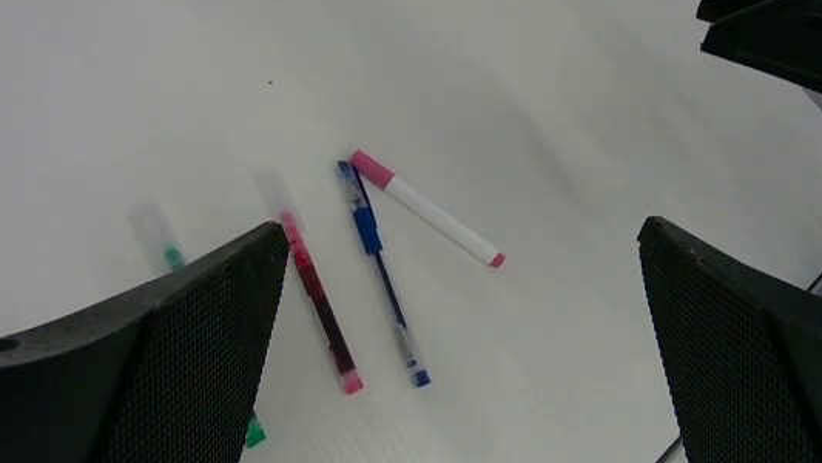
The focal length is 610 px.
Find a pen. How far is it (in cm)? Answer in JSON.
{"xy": [361, 212], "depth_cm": 38.4}
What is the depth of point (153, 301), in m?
0.09
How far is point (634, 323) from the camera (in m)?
0.43
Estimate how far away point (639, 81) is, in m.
0.58
